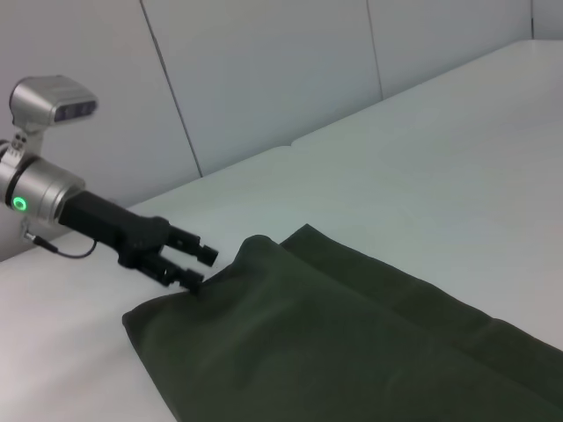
Which object has the greater depth, the shirt at pixel (352,343) or pixel (113,233)?

pixel (113,233)

How distant is pixel (48,327) from the shirt at pixel (352,343) (centimetres)?

34.4 cm

Can you tell if pixel (139,301) is closer to the camera than pixel (313,389)? True or false?

false

Is it pixel (231,252) or pixel (508,233) that's closer to the camera?

pixel (508,233)

What's the camera's distance to pixel (389,73) (centimetres)?

101.1 cm

